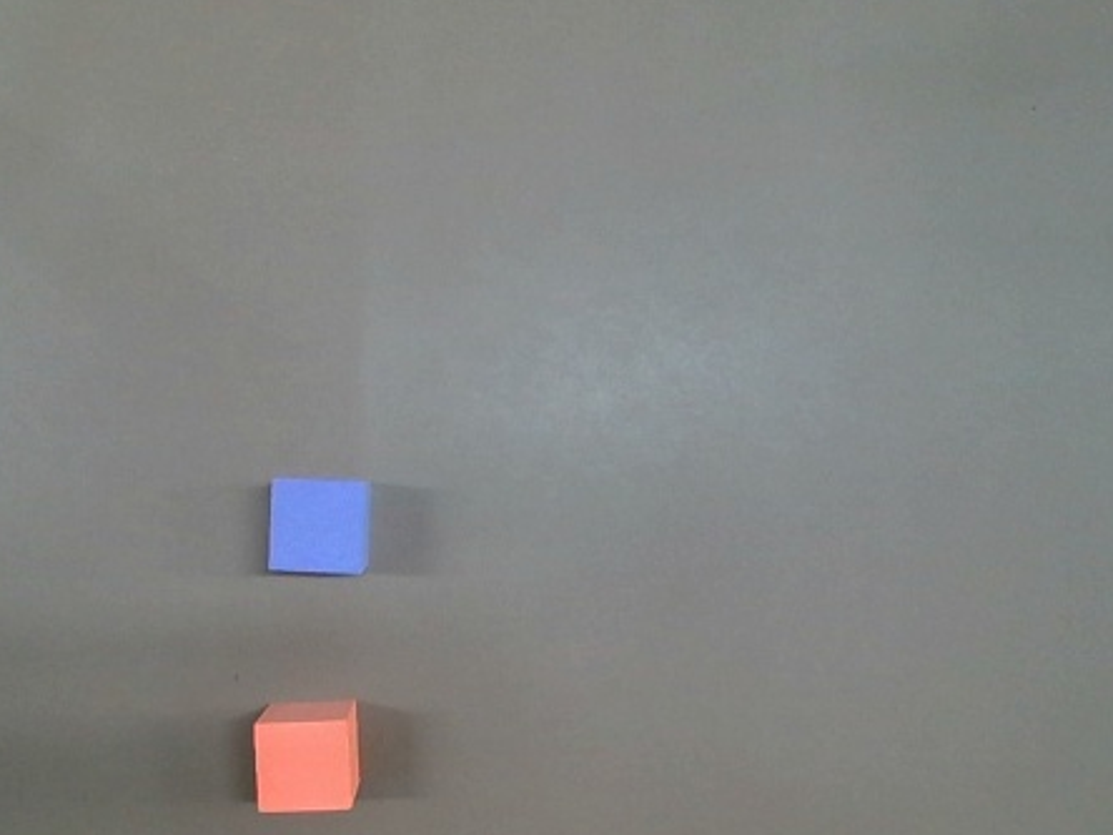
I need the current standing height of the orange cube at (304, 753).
~6.1 centimeters.
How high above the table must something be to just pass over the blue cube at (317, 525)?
~6.3 centimeters.
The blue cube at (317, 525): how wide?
~6.2 centimeters.
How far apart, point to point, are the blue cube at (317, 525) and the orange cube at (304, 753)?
~15.2 centimeters.
